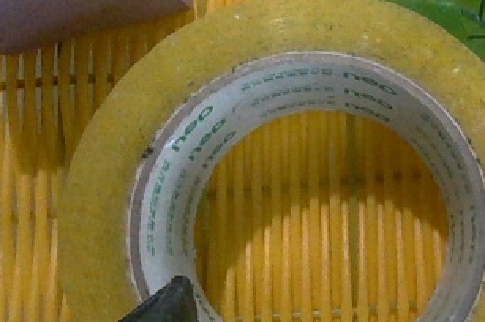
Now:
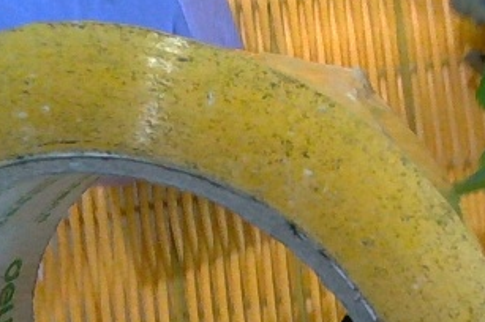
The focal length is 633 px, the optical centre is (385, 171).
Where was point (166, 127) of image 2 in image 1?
out of view
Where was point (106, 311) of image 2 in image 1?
out of view
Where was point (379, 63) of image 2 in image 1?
out of view
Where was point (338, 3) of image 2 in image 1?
out of view
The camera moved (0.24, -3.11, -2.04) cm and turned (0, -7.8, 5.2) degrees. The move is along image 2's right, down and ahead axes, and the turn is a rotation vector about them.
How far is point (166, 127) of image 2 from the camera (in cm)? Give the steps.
Match in image 1: out of view, so can't triangulate
Depth ~ 6.8 cm
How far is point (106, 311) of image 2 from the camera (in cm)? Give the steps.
Match in image 1: out of view, so can't triangulate
Depth ~ 21.9 cm
